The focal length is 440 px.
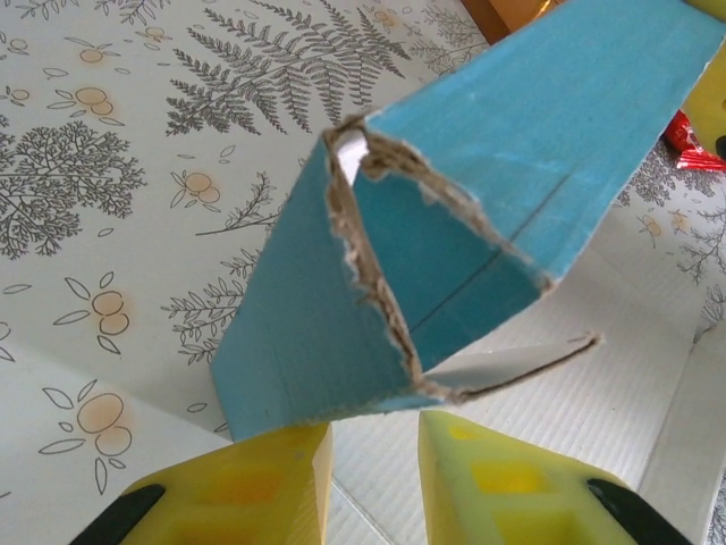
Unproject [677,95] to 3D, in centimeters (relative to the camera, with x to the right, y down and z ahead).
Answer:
(5.2, -3.0, 7.3)

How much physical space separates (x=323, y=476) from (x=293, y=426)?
0.48 inches

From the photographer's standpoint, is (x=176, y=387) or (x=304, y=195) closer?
(x=304, y=195)

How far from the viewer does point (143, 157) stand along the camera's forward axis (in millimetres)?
183

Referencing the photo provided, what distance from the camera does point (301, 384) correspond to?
0.276 ft

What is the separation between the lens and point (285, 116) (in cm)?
21.8

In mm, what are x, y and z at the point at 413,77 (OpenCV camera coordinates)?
(28, -118, 265)

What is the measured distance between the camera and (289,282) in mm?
77

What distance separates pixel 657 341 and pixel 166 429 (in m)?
0.238

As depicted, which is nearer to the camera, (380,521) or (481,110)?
(481,110)

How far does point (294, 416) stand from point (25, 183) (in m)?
0.146

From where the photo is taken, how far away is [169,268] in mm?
165

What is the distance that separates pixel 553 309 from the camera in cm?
21.9

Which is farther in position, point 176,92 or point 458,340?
point 176,92

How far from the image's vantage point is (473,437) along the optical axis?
7.8cm

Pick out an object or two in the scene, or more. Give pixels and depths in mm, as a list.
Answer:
- flat tablecloth [103,170]: 174 mm

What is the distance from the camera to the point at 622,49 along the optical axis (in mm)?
78

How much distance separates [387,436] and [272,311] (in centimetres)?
9.6
